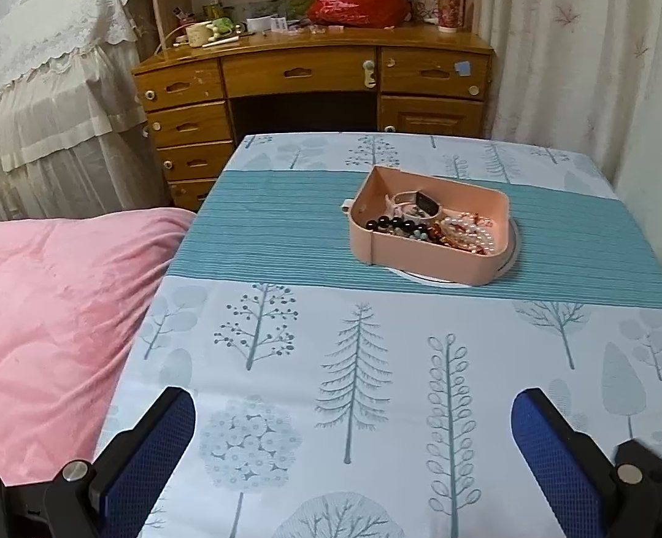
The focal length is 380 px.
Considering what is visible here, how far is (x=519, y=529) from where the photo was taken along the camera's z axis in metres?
0.213

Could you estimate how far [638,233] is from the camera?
432 mm

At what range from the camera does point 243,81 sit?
1084 millimetres

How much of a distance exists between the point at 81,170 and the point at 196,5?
854 millimetres

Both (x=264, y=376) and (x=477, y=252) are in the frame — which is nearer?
(x=264, y=376)

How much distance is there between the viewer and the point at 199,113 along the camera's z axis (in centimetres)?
117.0

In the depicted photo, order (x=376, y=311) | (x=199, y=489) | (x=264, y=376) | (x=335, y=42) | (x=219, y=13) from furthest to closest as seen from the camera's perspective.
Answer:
(x=219, y=13)
(x=335, y=42)
(x=376, y=311)
(x=264, y=376)
(x=199, y=489)

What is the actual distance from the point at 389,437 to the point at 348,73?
1054 millimetres

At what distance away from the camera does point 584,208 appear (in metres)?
0.475

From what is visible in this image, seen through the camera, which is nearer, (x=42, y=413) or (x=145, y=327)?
(x=145, y=327)

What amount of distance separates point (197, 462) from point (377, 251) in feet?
0.906

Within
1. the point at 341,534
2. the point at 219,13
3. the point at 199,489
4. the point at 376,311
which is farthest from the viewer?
the point at 219,13

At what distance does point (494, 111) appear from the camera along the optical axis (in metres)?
1.007

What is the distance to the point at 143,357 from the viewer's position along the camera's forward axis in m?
0.354

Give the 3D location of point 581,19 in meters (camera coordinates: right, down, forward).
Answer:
(0.511, -0.531, 0.527)

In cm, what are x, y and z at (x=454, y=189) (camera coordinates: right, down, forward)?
(15.6, -10.2, 45.3)

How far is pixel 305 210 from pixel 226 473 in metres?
0.336

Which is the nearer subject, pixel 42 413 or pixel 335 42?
pixel 42 413

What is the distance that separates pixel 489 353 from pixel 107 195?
148.7 cm

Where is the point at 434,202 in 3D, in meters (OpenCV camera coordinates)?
(0.128, -0.083, 0.451)

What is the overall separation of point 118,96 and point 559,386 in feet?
4.926

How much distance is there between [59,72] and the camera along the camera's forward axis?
0.990 m

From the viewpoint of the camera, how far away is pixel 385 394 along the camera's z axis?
31.2 centimetres
